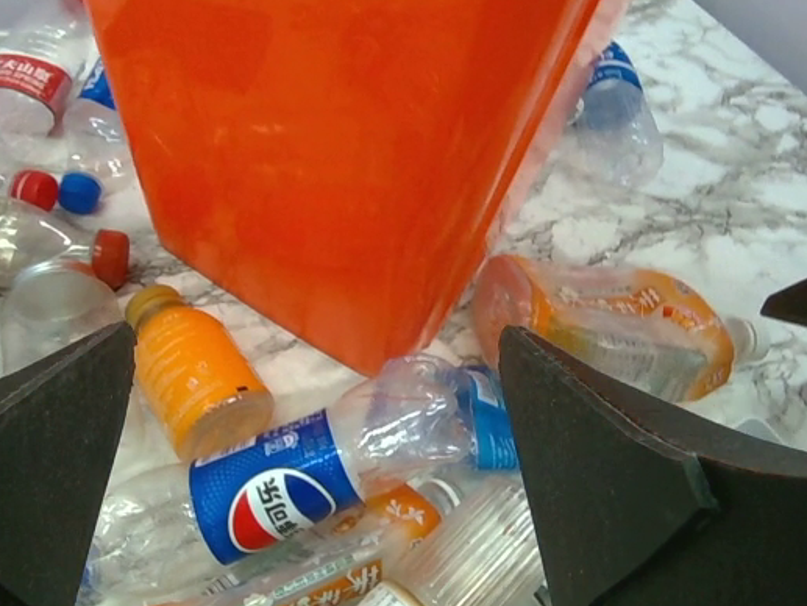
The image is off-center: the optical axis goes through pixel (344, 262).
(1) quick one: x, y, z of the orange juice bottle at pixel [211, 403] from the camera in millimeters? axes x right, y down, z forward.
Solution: (-72, 77, 331)
